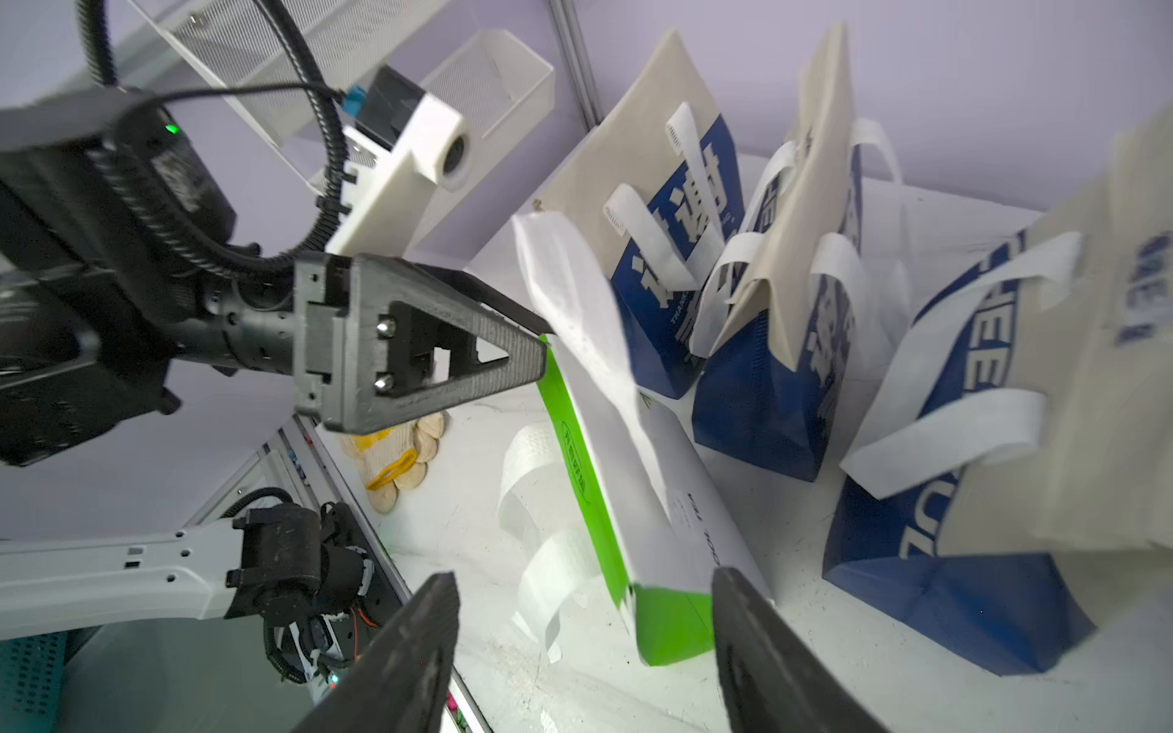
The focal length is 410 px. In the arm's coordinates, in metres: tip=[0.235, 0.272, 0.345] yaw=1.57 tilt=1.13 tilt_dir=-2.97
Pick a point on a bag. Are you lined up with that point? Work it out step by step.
Bag: pixel (666, 166)
Where the gripper would land, going straight down: (644, 624)
Offset right in the image: about 0.038 m
Offset up in the image: about 0.317 m
Image right, in the arm's axes = (cos(yaw), sin(yaw)) = (cos(1.57), sin(1.57)) = (0.001, 1.000)
Image up, in the arm's axes = (-sin(yaw), cos(yaw)) = (-1.000, 0.001)
Move = offset right * image right + offset up * image up = 0.038 * (0.001, 1.000) + 0.317 * (-1.000, 0.001) = (-0.317, 0.038) m
Target = tip + move = (0.235, 0.272) + (-0.317, 0.038) = (-0.082, 0.310) m
Length of the move = sqrt((-0.317)^2 + 0.038^2) = 0.319 m
Lined up (within 0.02 m)? 0.319 >= 0.02, so no
